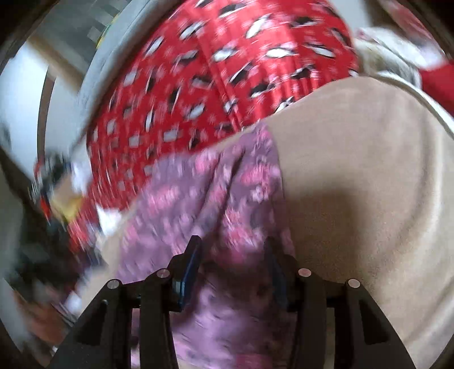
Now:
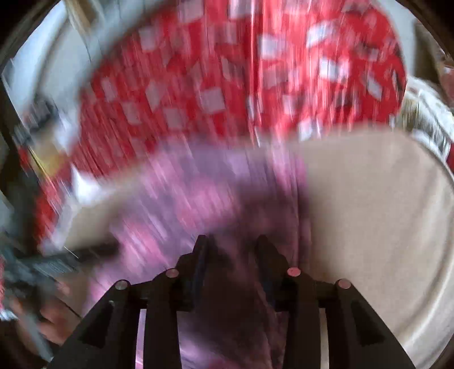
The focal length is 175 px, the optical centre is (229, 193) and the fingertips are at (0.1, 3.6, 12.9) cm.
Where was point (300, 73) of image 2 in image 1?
[252, 60]
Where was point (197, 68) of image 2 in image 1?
[171, 85]
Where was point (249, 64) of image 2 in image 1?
[210, 68]
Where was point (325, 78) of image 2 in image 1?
[275, 56]
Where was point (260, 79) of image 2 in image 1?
[222, 77]
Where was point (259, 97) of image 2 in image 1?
[227, 92]
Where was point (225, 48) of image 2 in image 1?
[186, 62]
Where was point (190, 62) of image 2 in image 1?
[164, 83]
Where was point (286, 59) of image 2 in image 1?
[236, 53]
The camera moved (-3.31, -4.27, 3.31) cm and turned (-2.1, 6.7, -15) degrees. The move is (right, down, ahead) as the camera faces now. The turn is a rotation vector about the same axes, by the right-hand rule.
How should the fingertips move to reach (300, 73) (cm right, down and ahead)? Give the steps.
In image 1: (252, 60)
Lens distortion: too large to triangulate
Depth ≈ 19.5 cm
Right of the camera ≈ 10.3 cm
Down from the camera ≈ -17.7 cm
From the fingertips = (right, down, depth) - fingertips = (10.3, -17.7, 19.5) - (0.1, 3.6, 12.9) = (10.2, -21.3, 6.6) cm
Between the fingers? no
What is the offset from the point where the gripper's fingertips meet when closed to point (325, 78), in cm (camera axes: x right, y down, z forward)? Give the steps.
In image 1: (275, 56)
Lens distortion: too large to triangulate
Depth ≈ 18.8 cm
Right of the camera ≈ 14.4 cm
Down from the camera ≈ -17.2 cm
From the fingertips = (right, down, depth) - fingertips = (14.4, -17.2, 18.8) - (0.1, 3.6, 12.9) = (14.3, -20.8, 5.9) cm
Between the fingers? no
